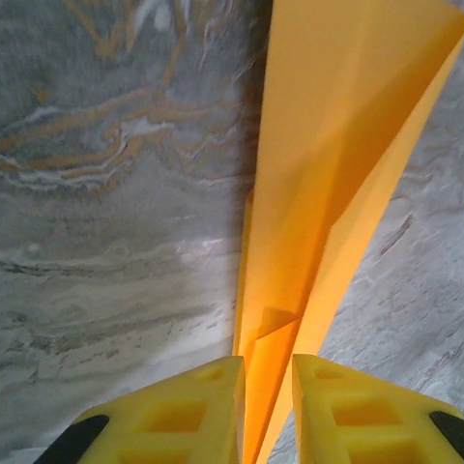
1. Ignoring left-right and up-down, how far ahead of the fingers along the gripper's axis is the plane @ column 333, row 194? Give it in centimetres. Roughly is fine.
About 4 cm
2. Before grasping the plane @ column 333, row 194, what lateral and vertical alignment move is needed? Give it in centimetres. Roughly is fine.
Right 2 cm, then up 3 cm
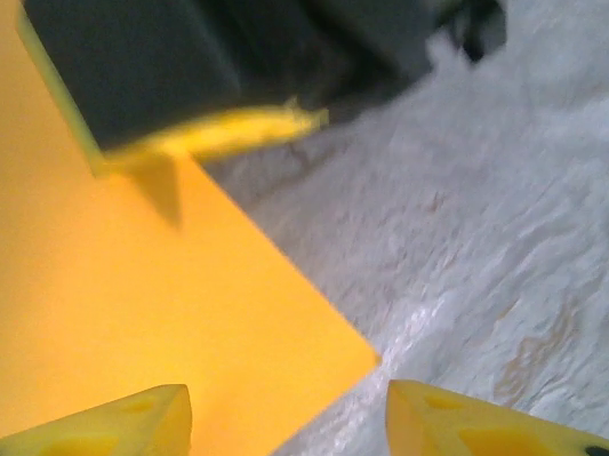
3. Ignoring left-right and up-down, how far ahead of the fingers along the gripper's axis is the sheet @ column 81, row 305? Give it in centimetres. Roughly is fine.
About 3 cm
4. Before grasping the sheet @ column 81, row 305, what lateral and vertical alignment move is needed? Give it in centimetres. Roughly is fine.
Left 6 cm, then up 0 cm
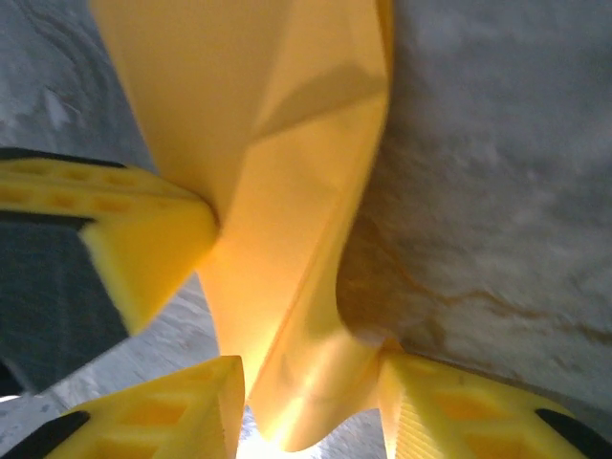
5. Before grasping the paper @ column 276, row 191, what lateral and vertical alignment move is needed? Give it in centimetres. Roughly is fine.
Left 1 cm, then up 4 cm
